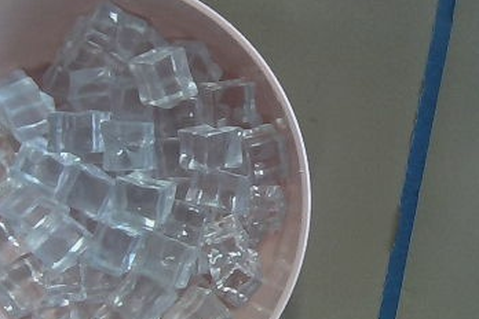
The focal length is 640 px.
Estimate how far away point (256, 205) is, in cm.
31.9
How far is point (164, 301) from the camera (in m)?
0.33
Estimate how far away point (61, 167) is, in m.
0.31
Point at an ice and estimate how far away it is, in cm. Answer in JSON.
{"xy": [128, 140], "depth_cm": 31.2}
